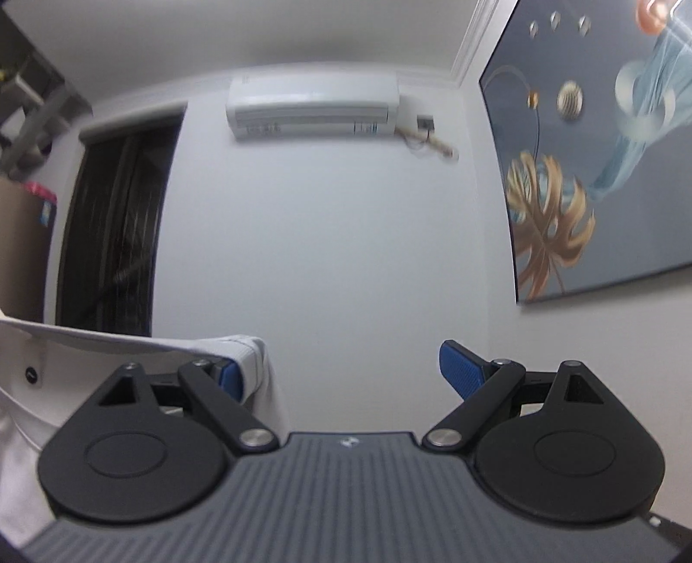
the spot at pixel <245, 246> vs the painting at <597, 173> farther: the spot at pixel <245, 246>
depth of the spot at pixel <124, 267>: 1.44 m
front-most of the spot at pixel <494, 101>, the spot at pixel <447, 257>: the spot at pixel <494, 101>
the spot at pixel <346, 404> depth estimate: 1.24 m
viewer distance to the spot at pixel <476, 118>: 1.34 m
